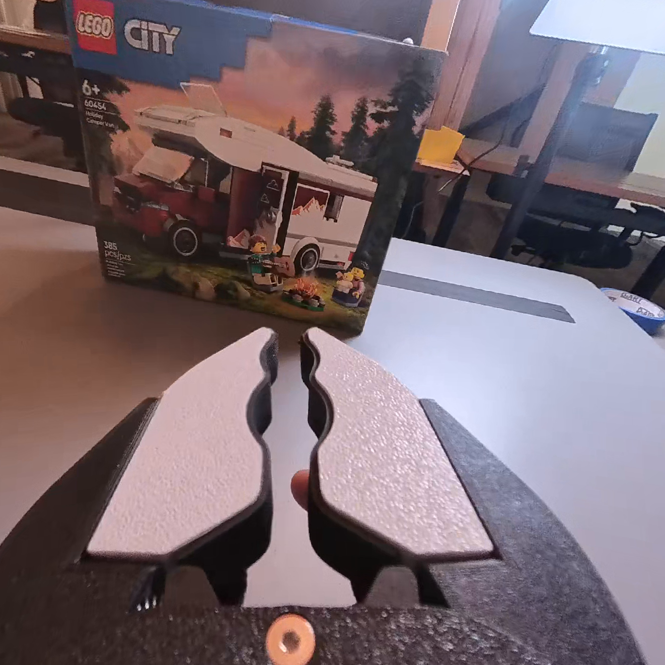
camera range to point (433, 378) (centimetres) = 36.1
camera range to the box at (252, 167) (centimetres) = 32.2
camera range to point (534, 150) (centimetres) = 327.2
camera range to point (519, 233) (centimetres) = 225.8
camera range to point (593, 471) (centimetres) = 30.5
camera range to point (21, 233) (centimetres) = 42.6
